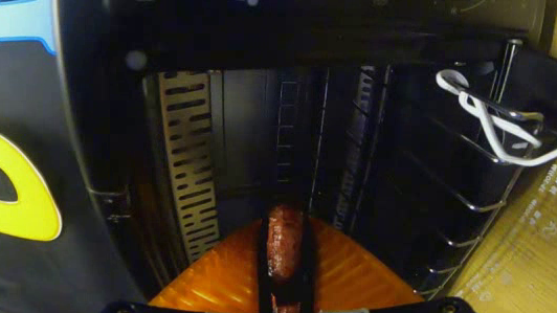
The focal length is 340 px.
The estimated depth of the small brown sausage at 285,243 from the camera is 11.3 cm.
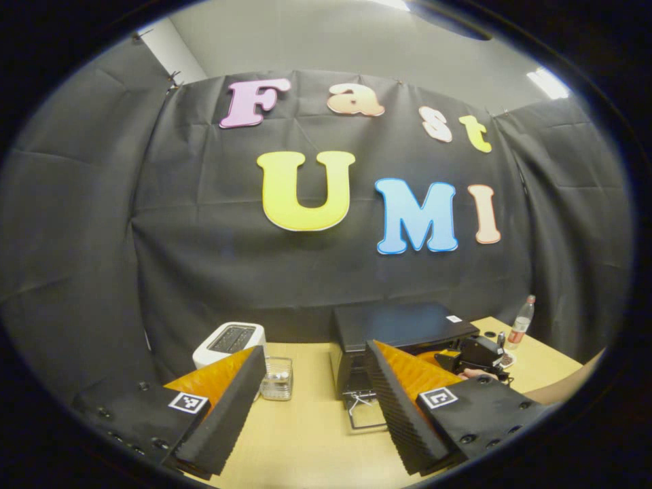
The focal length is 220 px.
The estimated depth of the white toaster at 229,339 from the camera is 45.1 cm.
